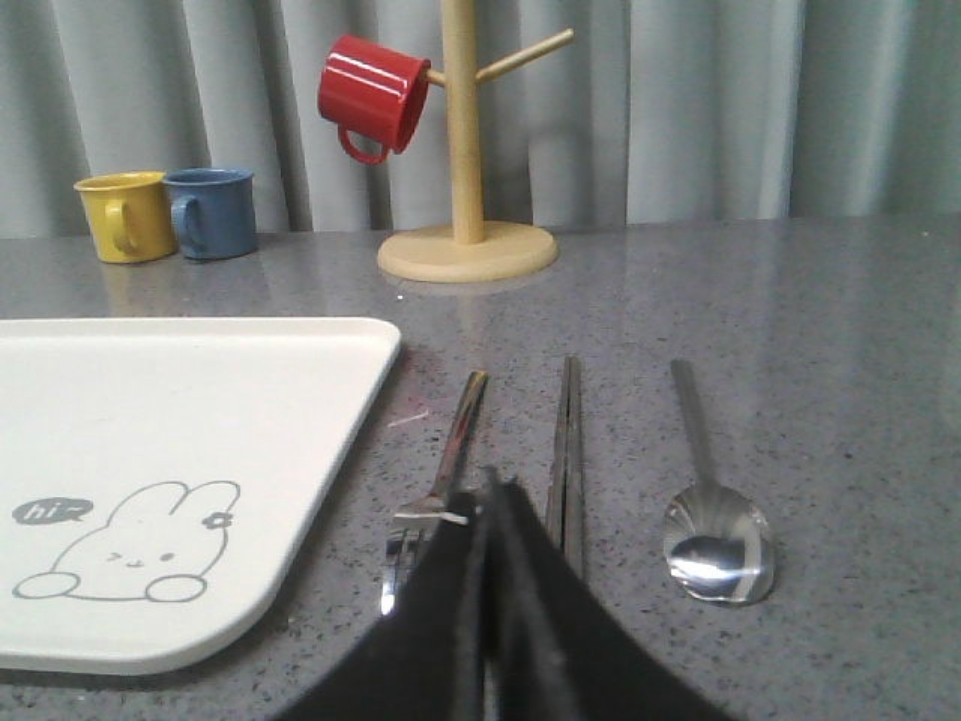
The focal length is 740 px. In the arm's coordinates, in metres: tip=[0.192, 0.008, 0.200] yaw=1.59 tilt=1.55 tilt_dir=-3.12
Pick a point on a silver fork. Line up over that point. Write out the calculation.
Silver fork: at (452, 454)
Spot straight below the gripper: below the image
Offset right in the image: about -0.023 m
Offset up in the image: about 0.186 m
Image right, in the arm's axes = (cos(yaw), sin(yaw)) = (cos(1.59), sin(1.59)) = (-0.019, 1.000)
Image up, in the arm's axes = (-sin(yaw), cos(yaw)) = (-1.000, -0.019)
Move = offset right * image right + offset up * image up = -0.023 * (-0.019, 1.000) + 0.186 * (-1.000, -0.019) = (-0.186, -0.027) m
New position = tip + move = (0.192, 0.008) + (-0.186, -0.027) = (0.006, -0.019) m
Length of the move = sqrt((-0.186)^2 + (-0.027)^2) = 0.188 m
Lined up to begin with (within 0.02 m)? 0.188 >= 0.02, so no
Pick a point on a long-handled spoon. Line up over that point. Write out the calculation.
Long-handled spoon: at (715, 533)
Spot straight below the gripper: below the image
Offset right in the image: about 0.070 m
Offset up in the image: about 0.120 m
Image right, in the arm's axes = (cos(yaw), sin(yaw)) = (cos(1.59), sin(1.59)) = (-0.019, 1.000)
Image up, in the arm's axes = (-sin(yaw), cos(yaw)) = (-1.000, -0.019)
Move = offset right * image right + offset up * image up = 0.070 * (-0.019, 1.000) + 0.120 * (-1.000, -0.019) = (-0.121, 0.068) m
New position = tip + move = (0.192, 0.008) + (-0.121, 0.068) = (0.071, 0.076) m
Length of the move = sqrt((-0.121)^2 + 0.068^2) = 0.139 m
Lined up to begin with (within 0.02 m)? 0.139 >= 0.02, so no
